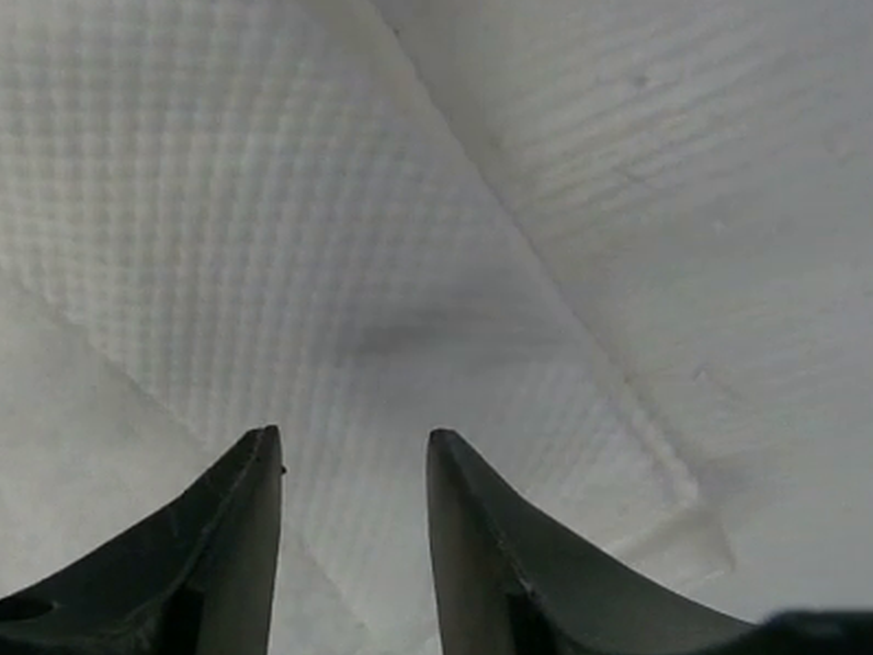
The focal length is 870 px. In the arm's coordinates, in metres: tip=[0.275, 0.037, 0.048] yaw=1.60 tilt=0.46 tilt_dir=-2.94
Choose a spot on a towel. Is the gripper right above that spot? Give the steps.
Towel: pixel (77, 182)
Going straight down, the gripper lands at: (369, 355)
Error right in the picture ≈ -0.058 m
Error up in the picture ≈ 0.038 m
Picture right, in the arm's axes = (cos(yaw), sin(yaw)) = (cos(1.60), sin(1.60)) = (-0.029, 1.000)
Picture up, in the arm's axes = (-sin(yaw), cos(yaw)) = (-1.000, -0.029)
Move = error right × picture right + error up × picture up = -0.058 × (-0.029, 1.000) + 0.038 × (-1.000, -0.029) = (-0.036, -0.059) m
Goal = tip + move = (0.275, 0.037) + (-0.036, -0.059) = (0.239, -0.022) m
Distance to move = √((-0.036)² + (-0.059)²) = 0.069 m
Lined up (within 0.02 m)? 0.069 ≥ 0.02, so no
